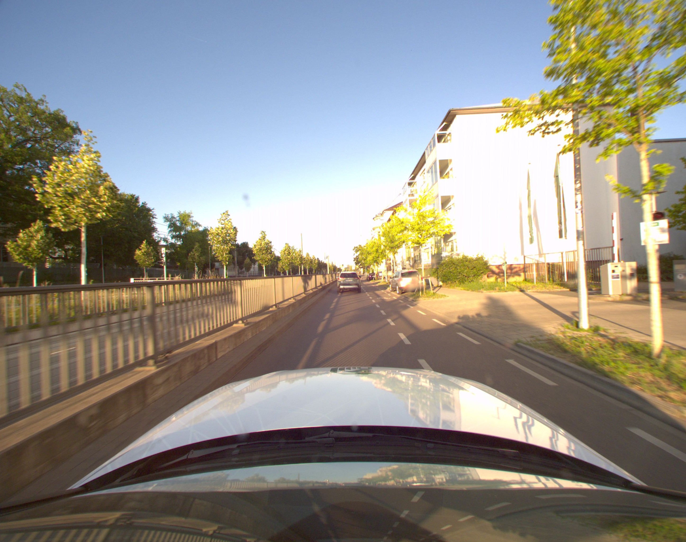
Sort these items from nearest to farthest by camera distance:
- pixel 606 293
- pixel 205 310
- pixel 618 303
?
pixel 205 310
pixel 618 303
pixel 606 293

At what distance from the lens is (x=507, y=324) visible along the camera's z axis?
678 centimetres

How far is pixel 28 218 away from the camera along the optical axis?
26.5 m

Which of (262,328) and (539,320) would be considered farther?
(539,320)

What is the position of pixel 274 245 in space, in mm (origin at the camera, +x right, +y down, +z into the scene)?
(-8299, -2675, 28858)

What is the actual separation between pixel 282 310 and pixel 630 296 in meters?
12.0

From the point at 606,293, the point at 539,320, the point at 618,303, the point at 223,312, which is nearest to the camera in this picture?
the point at 223,312

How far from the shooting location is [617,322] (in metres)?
6.00

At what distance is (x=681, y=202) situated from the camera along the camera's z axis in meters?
19.0

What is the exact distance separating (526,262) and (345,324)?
1880 centimetres

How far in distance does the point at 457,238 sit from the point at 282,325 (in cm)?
1820

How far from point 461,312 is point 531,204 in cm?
1641

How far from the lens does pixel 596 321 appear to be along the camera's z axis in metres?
6.25

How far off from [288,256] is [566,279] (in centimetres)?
3236

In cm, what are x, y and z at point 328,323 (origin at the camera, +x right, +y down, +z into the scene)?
(-61, 162, 792)

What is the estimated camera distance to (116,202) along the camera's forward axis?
9.32 m

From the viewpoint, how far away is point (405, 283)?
1719 centimetres

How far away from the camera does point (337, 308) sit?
36.3 feet

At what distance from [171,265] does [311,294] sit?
268ft

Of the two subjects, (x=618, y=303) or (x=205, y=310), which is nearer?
(x=205, y=310)

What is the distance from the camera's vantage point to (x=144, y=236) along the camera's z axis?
46.5 meters

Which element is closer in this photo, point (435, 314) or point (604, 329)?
point (604, 329)

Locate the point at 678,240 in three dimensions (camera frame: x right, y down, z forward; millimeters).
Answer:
(24558, -2106, 19051)
